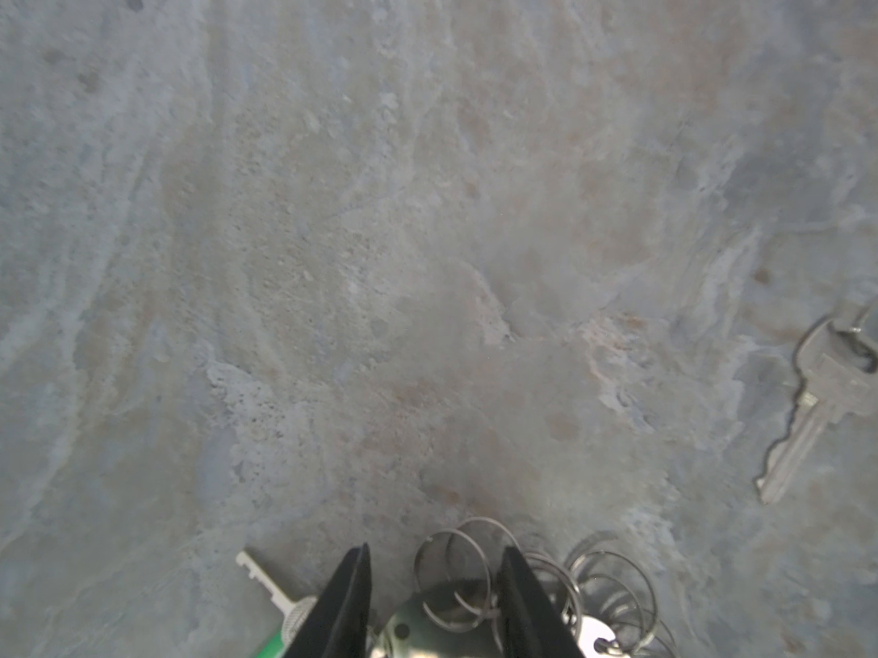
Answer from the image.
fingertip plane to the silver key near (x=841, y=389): 2.8 centimeters
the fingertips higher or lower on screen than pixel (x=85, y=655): higher
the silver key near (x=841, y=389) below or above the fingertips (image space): above
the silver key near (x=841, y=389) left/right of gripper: right
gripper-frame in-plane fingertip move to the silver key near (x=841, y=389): right 11.4 centimeters; up 3.0 centimeters
